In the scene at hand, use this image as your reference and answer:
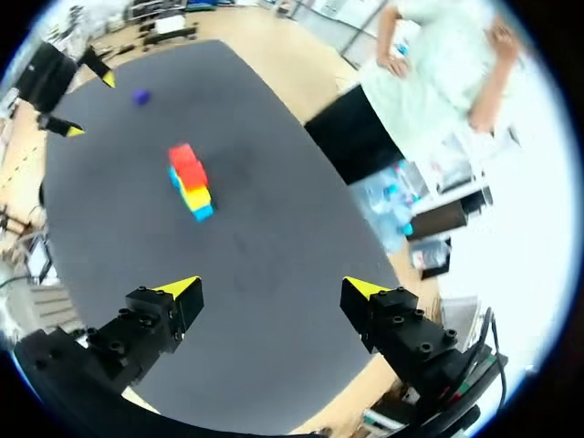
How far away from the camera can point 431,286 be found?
1598 mm

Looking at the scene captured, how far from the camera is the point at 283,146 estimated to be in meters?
0.435

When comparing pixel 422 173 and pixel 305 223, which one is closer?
pixel 305 223

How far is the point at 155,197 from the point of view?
0.304 m

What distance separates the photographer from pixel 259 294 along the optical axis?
32.5cm

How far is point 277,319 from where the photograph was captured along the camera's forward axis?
32.2 centimetres

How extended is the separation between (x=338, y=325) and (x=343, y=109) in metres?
0.662

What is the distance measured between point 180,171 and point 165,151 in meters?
0.172

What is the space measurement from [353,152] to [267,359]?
27.89 inches

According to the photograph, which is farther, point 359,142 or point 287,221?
point 359,142

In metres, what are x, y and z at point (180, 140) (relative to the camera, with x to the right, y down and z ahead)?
(-0.208, -0.151, 0.349)

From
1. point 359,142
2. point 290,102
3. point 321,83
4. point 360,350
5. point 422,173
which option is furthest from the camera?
point 321,83

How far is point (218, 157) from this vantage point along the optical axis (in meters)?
0.370

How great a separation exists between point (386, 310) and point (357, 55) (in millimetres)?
3817

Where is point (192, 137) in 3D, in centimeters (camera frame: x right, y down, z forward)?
(-18.3, -16.0, 36.1)

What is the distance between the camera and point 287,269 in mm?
358

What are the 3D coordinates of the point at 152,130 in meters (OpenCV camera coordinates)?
(-0.278, -0.182, 0.331)

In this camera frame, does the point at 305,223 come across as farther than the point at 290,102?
No

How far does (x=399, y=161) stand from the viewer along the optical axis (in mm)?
622

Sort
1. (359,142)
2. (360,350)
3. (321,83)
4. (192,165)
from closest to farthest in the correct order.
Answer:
(192,165) < (360,350) < (359,142) < (321,83)

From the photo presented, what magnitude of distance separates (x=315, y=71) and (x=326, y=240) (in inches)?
93.32

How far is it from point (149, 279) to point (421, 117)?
0.779m

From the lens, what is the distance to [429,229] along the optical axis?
1.328 metres
